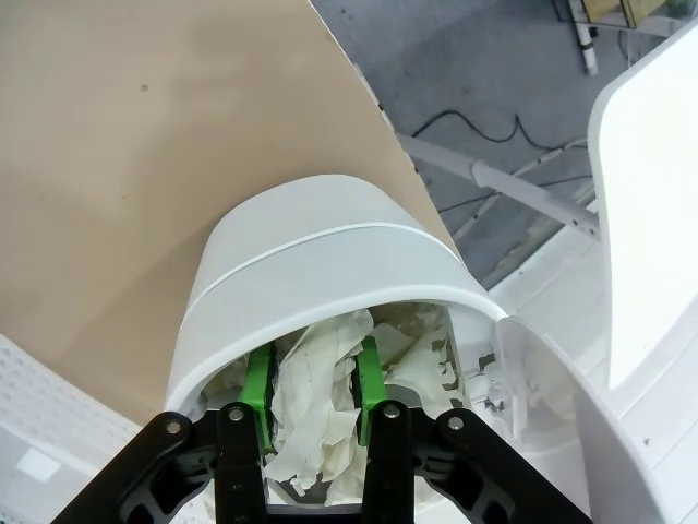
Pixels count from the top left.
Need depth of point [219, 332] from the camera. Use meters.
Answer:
Approx. 0.117 m.
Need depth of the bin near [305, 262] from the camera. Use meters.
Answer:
Approx. 0.132 m.
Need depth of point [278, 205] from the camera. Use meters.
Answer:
Approx. 0.185 m.
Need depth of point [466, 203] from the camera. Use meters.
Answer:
Approx. 1.401 m.
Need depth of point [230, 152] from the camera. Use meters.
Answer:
Approx. 0.203 m.
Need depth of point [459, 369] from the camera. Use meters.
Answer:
Approx. 0.141 m.
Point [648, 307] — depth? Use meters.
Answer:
Approx. 0.514 m.
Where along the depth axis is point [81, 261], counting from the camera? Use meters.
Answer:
Approx. 0.198 m.
